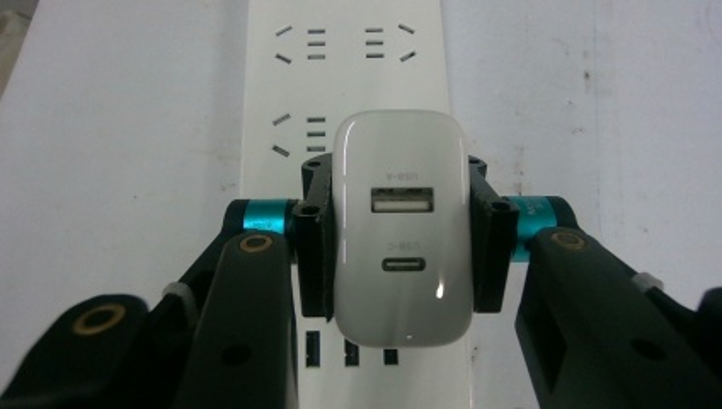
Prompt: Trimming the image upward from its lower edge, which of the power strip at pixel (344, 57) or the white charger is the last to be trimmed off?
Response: the power strip

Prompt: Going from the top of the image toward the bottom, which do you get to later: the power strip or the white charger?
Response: the white charger

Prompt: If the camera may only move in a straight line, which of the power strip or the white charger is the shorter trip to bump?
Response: the white charger

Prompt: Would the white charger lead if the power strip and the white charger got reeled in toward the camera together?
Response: yes

